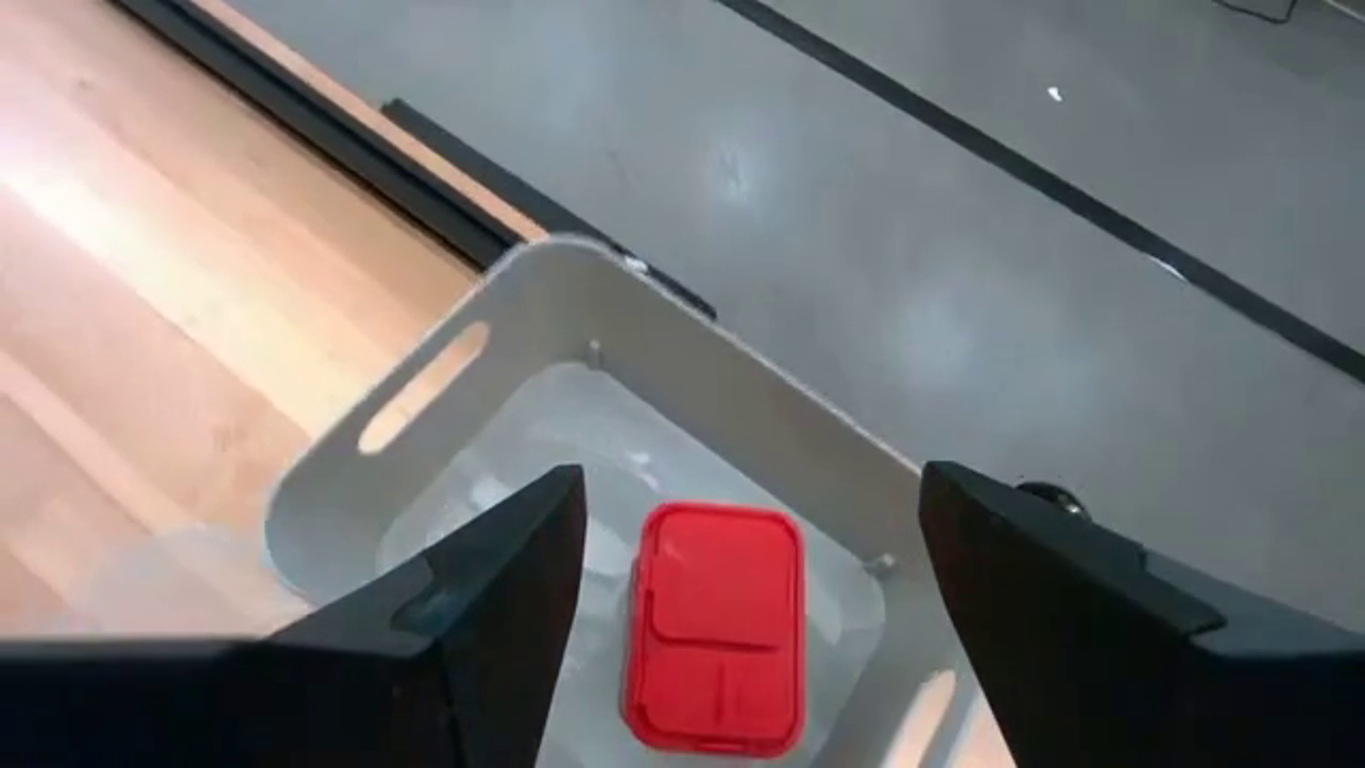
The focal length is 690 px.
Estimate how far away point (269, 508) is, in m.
0.185
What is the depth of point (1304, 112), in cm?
175.5
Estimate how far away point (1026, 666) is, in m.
0.078
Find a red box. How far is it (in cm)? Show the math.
Pixel: (717, 609)
Endpoints: (631, 622), (803, 635)
Apparent size = sqrt((803 - 631)^2 + (635 - 622)^2) = 172 px
True size ≈ 4.8 cm
Distance from the camera = focal length * true size / apparent size = 690 * 4.8 / 172 = 19.3 cm
